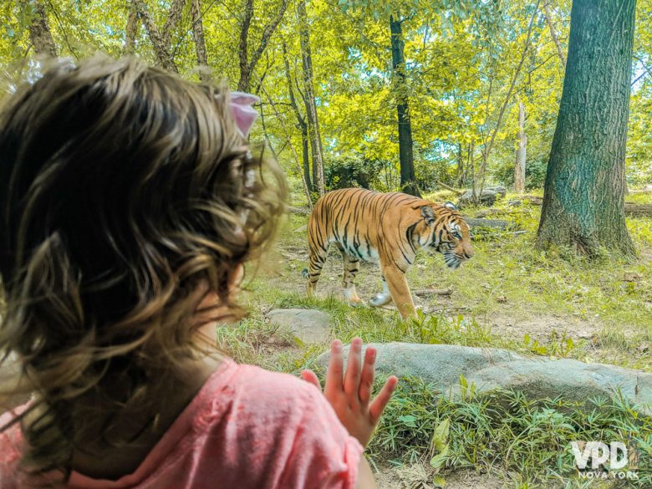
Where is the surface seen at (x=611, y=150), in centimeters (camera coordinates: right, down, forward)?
(398, -132, 601)

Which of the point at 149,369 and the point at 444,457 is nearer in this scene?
the point at 149,369

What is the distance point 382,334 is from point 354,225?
6.37 feet

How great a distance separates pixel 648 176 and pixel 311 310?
19464 mm

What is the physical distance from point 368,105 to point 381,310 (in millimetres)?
7096

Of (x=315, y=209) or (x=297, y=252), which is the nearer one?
(x=315, y=209)

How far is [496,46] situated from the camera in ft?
19.1

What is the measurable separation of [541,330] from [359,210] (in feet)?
7.74

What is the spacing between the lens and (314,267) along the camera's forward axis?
5.76 m

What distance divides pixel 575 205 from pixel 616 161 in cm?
83

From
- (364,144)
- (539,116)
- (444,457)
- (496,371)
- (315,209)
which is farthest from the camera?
(539,116)

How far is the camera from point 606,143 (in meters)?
5.99

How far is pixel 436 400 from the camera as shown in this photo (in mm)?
2363

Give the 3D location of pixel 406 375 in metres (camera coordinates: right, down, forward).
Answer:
(0.47, 0.77, 2.53)

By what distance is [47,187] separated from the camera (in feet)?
1.94

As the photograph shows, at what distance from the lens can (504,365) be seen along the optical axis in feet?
8.31

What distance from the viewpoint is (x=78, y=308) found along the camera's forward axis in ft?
1.96

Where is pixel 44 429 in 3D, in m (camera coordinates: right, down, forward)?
(-0.44, 0.29, 0.67)

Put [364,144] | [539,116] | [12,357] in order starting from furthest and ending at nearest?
[539,116] → [364,144] → [12,357]

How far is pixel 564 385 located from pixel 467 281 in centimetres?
328

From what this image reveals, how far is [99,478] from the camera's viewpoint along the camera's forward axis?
2.17ft

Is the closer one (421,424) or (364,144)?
(421,424)

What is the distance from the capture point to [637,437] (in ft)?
6.48
